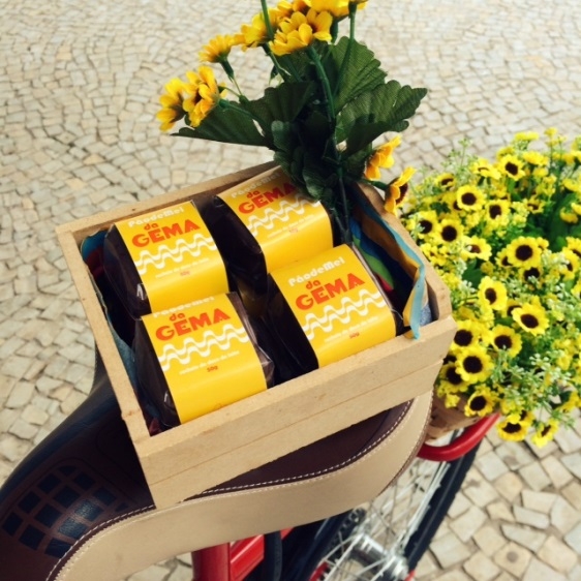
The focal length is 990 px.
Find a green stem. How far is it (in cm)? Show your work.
Pixel: (334, 143)
Edges: (311, 46), (348, 242)
Size in the image = sqrt((348 - 311)**2 + (242 - 46)**2) = 199 px
True size ~ 13.4 cm
Depth = focal length * true size / size in the image = 990 * 13.4 / 199 = 66.7 cm
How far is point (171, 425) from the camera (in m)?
0.576
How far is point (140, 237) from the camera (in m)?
0.629
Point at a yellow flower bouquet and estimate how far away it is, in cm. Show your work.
Pixel: (509, 281)
Edges: (499, 151), (521, 439)
Size in the image = sqrt((521 - 499)**2 + (439 - 151)**2) = 289 px
True size ~ 21.8 cm
Depth = focal length * true size / size in the image = 990 * 21.8 / 289 = 74.7 cm
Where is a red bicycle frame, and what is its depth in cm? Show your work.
Pixel: (254, 547)
Edges: (196, 580), (496, 419)
Size in the image = sqrt((496 - 196)**2 + (580 - 419)**2) = 340 px
True size ~ 27.1 cm
Depth = focal length * true size / size in the image = 990 * 27.1 / 340 = 78.9 cm
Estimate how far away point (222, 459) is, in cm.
58.9
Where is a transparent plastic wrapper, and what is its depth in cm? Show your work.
Pixel: (326, 311)
Edges: (270, 342), (377, 282)
Size in the image = sqrt((377 - 270)**2 + (342 - 282)**2) = 123 px
True size ~ 7.5 cm
Depth = focal length * true size / size in the image = 990 * 7.5 / 123 = 60.4 cm
